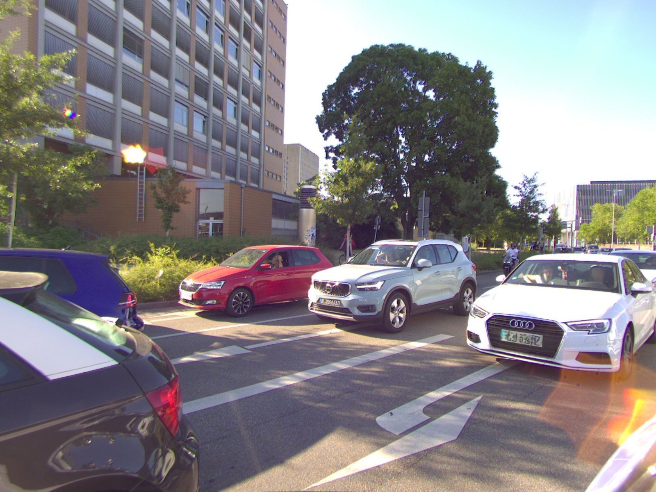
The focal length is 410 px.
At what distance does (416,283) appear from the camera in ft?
24.9

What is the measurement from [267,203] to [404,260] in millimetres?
24965

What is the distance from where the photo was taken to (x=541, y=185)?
32.6 m

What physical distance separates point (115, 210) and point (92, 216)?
1877mm

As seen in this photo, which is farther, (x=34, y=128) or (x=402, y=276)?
(x=34, y=128)

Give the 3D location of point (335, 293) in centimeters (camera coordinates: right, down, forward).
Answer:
(13, 79, 711)

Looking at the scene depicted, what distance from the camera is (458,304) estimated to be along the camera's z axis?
894cm

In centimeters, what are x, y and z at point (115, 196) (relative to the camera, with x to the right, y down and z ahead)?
(-1518, -343, 2838)

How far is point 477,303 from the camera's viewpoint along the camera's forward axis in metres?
5.58

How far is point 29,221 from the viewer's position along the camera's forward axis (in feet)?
79.5

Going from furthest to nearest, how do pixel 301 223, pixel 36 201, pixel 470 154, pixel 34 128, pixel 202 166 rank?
1. pixel 202 166
2. pixel 470 154
3. pixel 36 201
4. pixel 301 223
5. pixel 34 128

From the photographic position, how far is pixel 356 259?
28.7 ft

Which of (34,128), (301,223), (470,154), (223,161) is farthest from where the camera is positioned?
(223,161)

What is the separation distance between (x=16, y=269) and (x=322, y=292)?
226 inches

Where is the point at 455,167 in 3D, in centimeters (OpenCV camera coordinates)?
(1000, -599, 3252)

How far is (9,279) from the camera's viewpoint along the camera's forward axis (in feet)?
5.56

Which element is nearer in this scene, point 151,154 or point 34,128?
point 34,128

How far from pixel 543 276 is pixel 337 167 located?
10012 mm

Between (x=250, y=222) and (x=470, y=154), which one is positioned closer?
(x=250, y=222)

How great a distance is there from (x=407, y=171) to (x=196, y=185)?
1687 cm

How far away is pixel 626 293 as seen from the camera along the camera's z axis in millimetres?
5199

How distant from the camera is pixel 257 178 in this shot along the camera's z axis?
58181 millimetres

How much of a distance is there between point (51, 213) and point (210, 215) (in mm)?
12719
